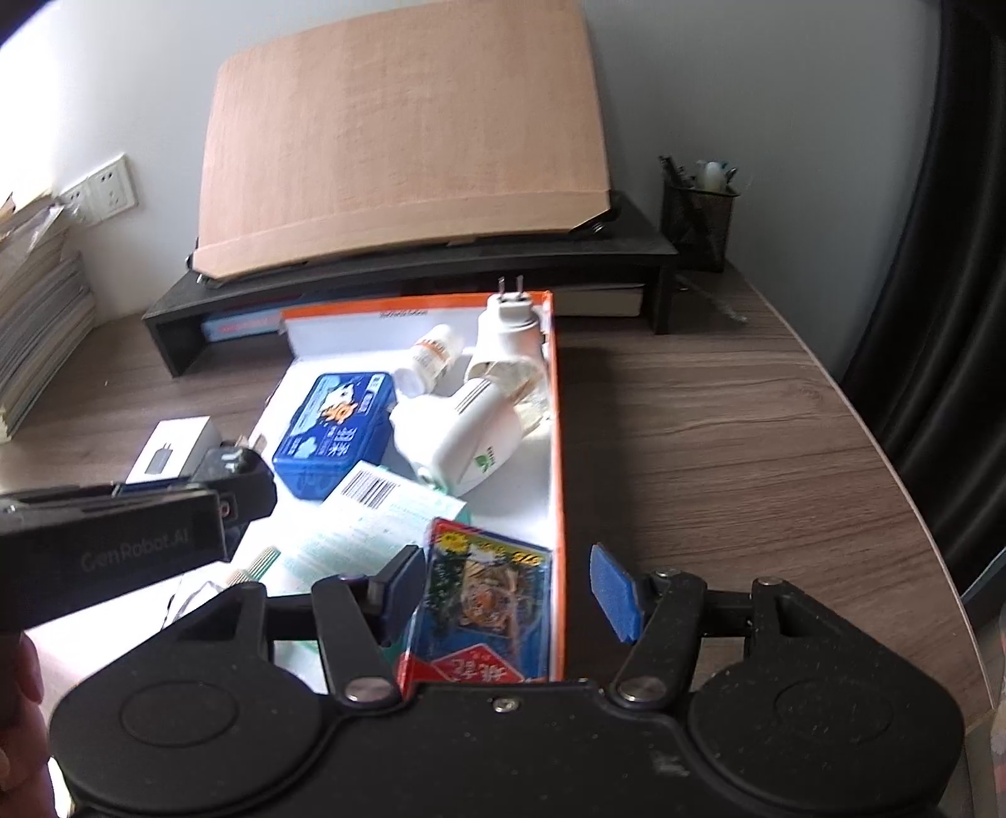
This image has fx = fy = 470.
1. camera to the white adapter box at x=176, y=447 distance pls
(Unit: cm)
about 28.1 cm
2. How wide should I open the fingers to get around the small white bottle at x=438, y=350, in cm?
about 3.0 cm
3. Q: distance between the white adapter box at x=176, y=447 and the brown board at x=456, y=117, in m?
about 0.349 m
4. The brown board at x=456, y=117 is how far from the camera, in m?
about 0.335 m
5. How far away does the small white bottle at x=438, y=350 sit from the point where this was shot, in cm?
about 32.3 cm
